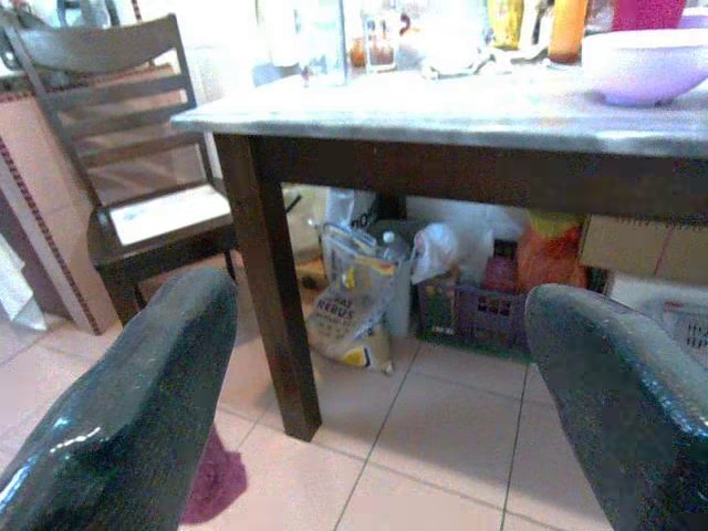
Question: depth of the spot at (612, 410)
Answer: about 7.1 cm

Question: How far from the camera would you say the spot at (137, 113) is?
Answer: about 114.9 cm

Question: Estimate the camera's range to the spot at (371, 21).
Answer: about 79.3 cm

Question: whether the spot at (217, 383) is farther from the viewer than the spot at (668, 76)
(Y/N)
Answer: N

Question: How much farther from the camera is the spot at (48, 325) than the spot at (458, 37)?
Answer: about 38.9 cm

